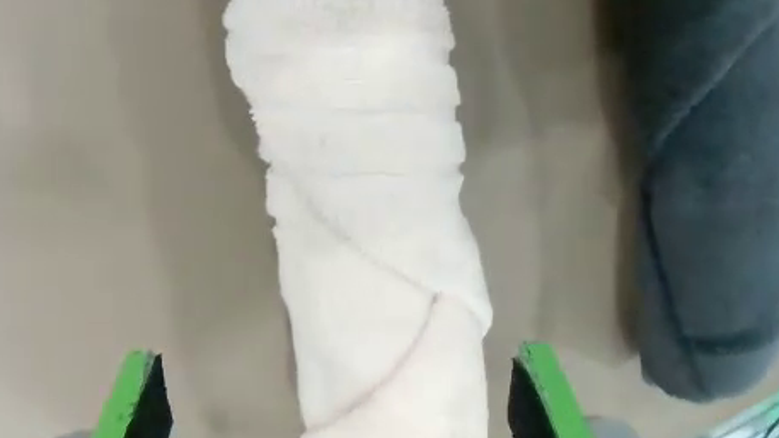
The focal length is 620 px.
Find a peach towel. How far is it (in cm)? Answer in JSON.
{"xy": [357, 265], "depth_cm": 18.7}
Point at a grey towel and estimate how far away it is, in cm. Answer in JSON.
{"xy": [706, 157], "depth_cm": 22.1}
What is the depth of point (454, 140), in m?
0.194
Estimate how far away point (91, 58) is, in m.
0.224
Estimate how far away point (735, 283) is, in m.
0.225
